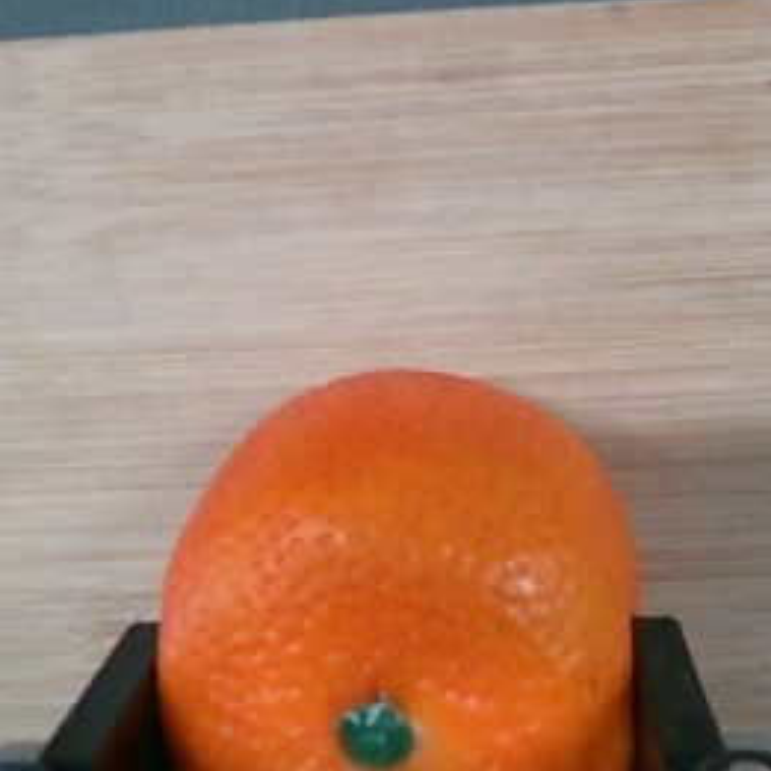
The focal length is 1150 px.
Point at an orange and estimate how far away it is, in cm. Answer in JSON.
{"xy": [394, 663], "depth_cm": 12.7}
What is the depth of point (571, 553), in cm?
13.8
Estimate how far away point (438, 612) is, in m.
0.129
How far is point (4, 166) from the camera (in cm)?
18.3
